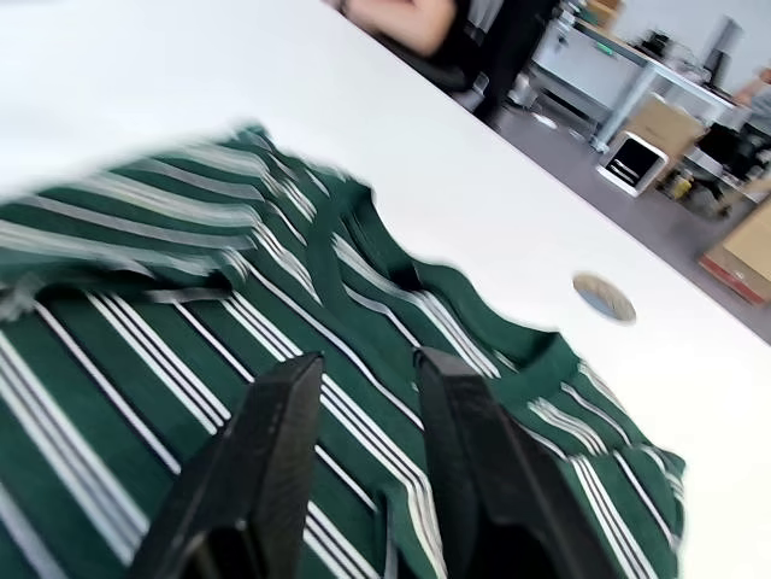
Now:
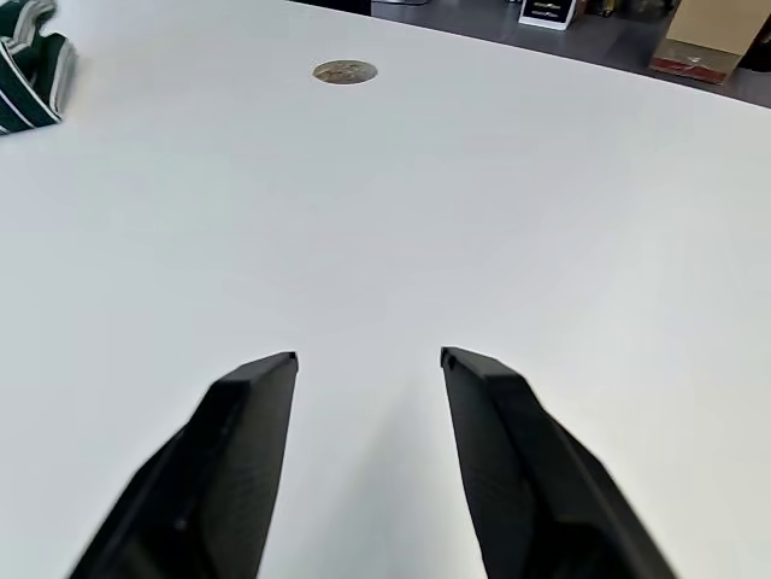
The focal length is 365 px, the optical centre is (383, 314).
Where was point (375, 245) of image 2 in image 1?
hidden
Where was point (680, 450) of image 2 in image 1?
out of view
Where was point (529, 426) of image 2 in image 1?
on the gripper
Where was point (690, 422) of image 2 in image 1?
out of view
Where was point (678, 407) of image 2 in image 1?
out of view
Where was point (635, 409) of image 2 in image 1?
out of view
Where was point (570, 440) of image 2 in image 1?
on the gripper
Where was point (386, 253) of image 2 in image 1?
hidden
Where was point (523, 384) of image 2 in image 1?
on the gripper
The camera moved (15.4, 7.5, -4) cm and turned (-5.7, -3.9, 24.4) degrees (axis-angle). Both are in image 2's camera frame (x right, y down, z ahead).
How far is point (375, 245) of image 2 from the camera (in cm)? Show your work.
Match in image 1: hidden, so can't triangulate
Estimated depth ≈ 21.2 cm
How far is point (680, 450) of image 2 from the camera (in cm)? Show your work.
Match in image 1: out of view, so can't triangulate
Estimated depth ≈ 14.6 cm
